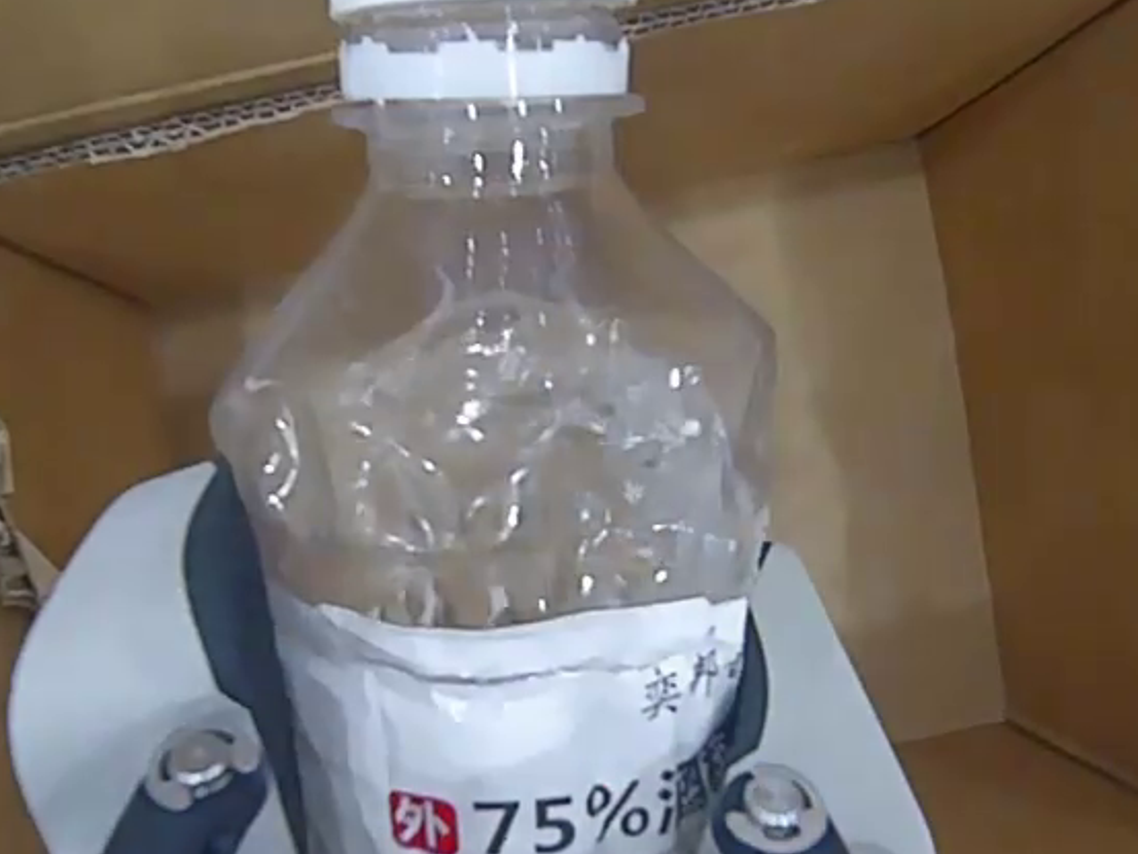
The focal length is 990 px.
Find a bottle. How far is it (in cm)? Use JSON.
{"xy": [496, 433], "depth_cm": 8.8}
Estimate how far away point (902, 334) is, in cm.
36.1
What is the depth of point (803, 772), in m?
0.099
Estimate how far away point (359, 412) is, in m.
0.089
